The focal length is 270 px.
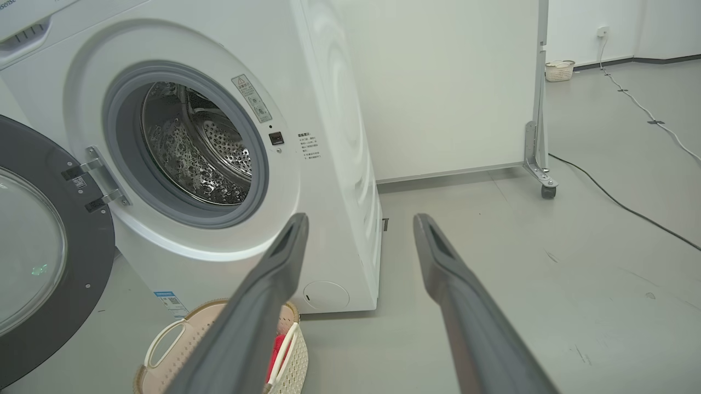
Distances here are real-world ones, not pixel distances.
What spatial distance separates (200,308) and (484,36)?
1.17m

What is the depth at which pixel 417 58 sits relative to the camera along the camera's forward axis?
36.71 inches

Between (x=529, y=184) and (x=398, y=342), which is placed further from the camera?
(x=529, y=184)

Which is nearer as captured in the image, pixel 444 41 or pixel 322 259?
pixel 322 259

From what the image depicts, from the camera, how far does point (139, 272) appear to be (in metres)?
0.70

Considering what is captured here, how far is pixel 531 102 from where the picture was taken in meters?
0.95

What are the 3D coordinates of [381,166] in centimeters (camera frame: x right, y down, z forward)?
(13.2, -22.5, 115.5)

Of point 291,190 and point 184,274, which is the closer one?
point 291,190

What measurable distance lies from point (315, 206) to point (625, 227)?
2.950 feet

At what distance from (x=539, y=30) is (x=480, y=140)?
38.2 cm

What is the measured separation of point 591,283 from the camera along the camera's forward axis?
632mm

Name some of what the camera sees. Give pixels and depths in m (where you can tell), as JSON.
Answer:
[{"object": "black cable", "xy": [620, 204]}, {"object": "cream basket", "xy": [165, 351], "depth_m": 0.575}, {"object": "washing machine", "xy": [334, 109]}]

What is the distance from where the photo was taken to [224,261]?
2.090 feet

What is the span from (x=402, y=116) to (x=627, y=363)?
36.53 inches

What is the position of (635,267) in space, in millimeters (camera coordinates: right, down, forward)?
(701, 122, 633)

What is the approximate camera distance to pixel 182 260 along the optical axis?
655mm

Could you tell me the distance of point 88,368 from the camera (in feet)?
2.44

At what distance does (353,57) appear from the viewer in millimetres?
954
